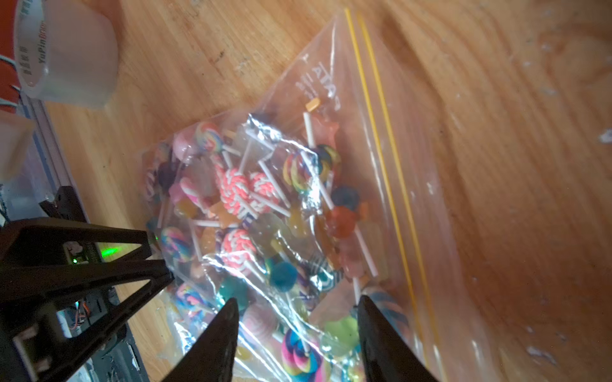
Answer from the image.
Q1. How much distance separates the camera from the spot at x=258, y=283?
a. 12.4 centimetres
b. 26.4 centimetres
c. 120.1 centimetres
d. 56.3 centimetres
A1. a

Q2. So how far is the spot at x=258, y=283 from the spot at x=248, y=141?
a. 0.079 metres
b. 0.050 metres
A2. a

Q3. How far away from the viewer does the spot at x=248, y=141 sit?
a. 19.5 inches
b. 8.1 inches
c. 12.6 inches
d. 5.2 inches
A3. d

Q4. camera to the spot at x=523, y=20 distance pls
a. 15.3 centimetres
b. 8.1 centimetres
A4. b

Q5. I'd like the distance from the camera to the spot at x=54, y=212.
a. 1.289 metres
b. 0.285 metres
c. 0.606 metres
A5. b

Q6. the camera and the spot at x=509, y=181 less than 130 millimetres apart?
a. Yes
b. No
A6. a

